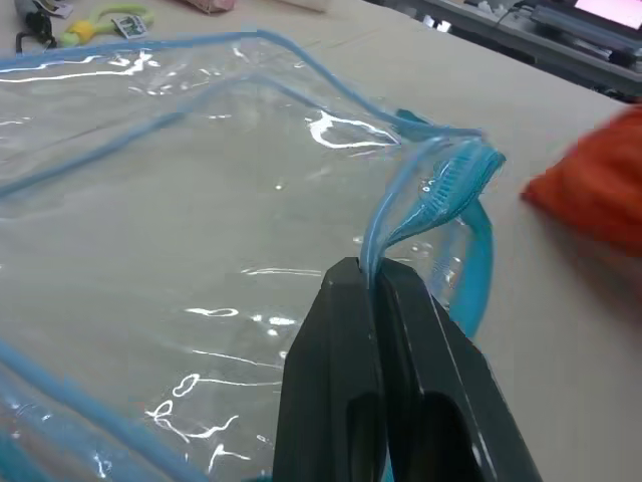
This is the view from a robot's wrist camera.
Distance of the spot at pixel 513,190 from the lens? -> Estimated at 11.6 in.
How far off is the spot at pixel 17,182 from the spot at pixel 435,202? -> About 6.3 in, straight-line.
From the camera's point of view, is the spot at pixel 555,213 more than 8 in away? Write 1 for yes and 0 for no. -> 1
